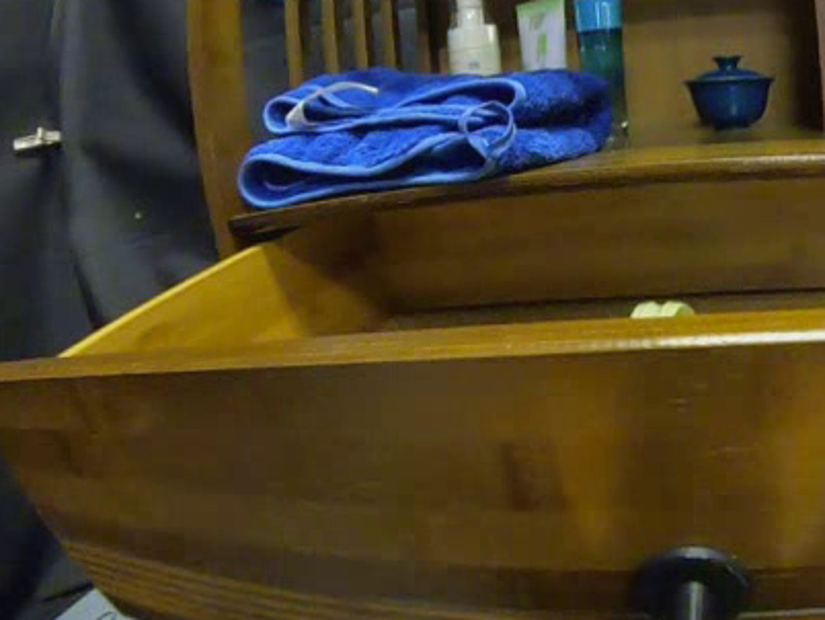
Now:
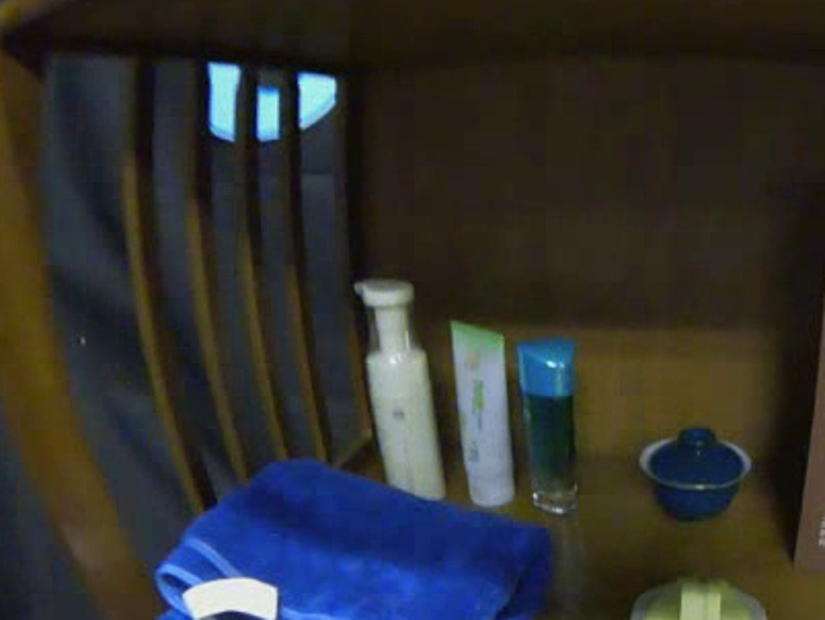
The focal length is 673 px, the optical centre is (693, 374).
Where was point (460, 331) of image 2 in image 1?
[525, 8]
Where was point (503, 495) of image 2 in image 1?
hidden
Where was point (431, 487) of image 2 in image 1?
hidden
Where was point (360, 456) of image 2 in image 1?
hidden
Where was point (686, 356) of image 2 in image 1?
[712, 40]
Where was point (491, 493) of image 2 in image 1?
hidden
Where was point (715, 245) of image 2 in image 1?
out of view
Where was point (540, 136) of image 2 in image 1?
out of view
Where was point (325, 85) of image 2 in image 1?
out of view
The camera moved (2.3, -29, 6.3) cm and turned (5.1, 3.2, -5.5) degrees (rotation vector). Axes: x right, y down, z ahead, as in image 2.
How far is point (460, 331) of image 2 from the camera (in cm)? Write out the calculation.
Match in image 1: (525, 8)
Lens distortion: too large to triangulate
Depth ~ 44.3 cm
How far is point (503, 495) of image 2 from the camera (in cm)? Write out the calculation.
Match in image 1: hidden, so can't triangulate
Depth ~ 47.6 cm
